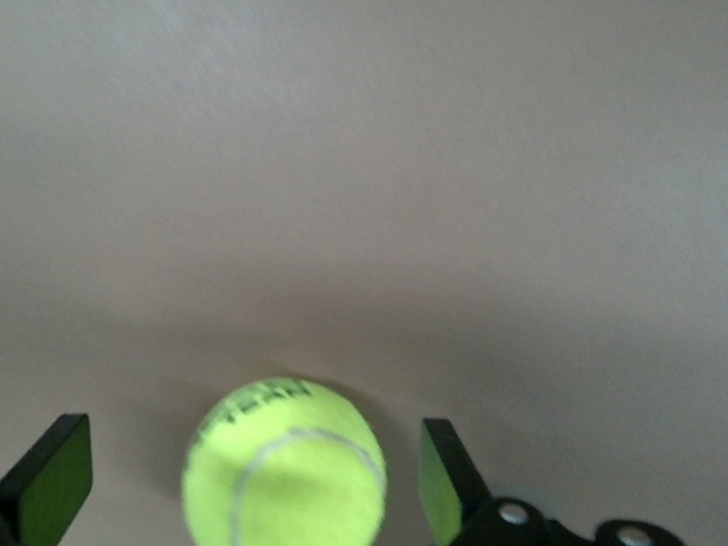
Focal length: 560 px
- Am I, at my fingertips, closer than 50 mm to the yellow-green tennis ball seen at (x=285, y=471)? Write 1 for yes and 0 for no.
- 1
